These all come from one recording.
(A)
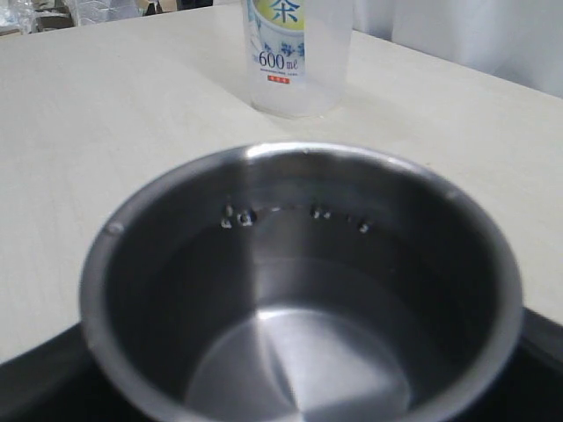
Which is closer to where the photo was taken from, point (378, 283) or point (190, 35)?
point (378, 283)
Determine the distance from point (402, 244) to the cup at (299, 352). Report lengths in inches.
around 1.6 inches
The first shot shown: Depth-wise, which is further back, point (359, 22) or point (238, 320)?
point (359, 22)
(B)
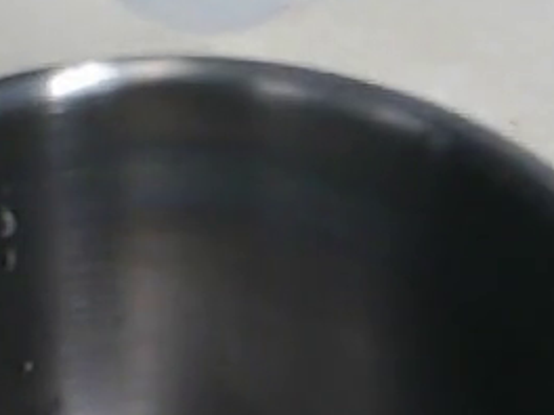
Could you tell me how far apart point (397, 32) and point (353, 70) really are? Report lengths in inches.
around 1.0 inches
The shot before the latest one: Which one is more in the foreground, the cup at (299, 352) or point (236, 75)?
the cup at (299, 352)
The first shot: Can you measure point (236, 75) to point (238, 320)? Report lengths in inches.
around 10.9 inches
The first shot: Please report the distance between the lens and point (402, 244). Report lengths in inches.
around 4.3 inches
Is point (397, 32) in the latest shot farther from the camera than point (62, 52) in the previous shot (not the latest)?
no
